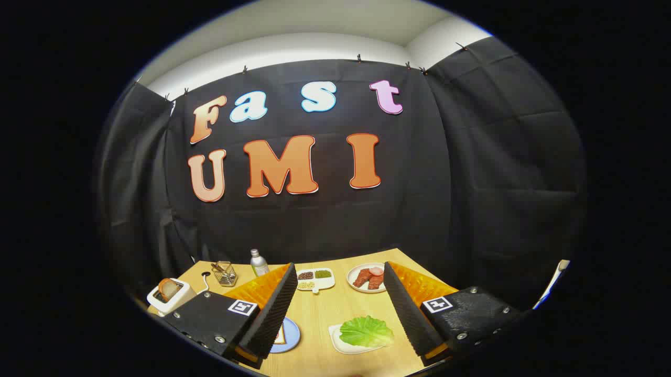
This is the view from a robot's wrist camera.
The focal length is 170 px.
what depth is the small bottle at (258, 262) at 508 millimeters
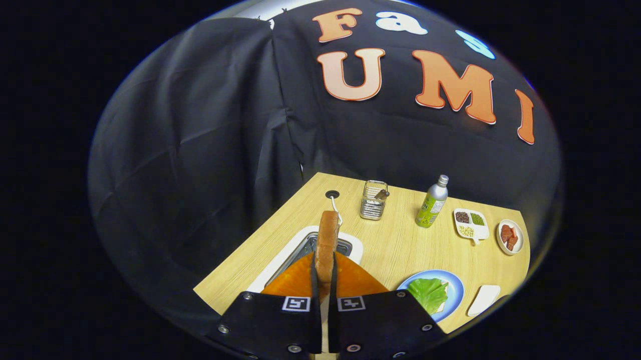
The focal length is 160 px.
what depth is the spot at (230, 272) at 319 millimeters
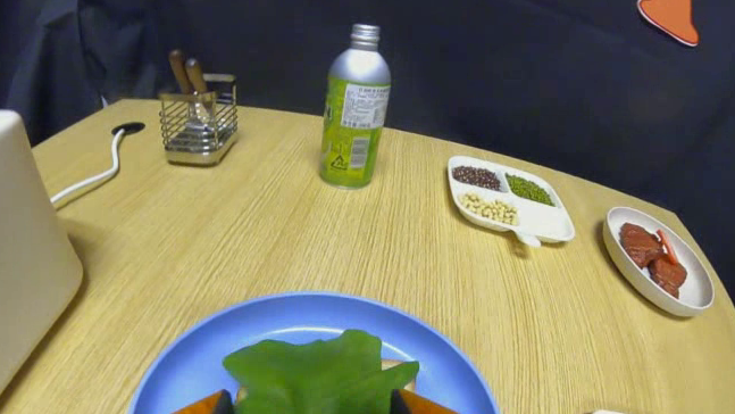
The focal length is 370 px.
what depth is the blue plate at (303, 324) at 210 millimeters
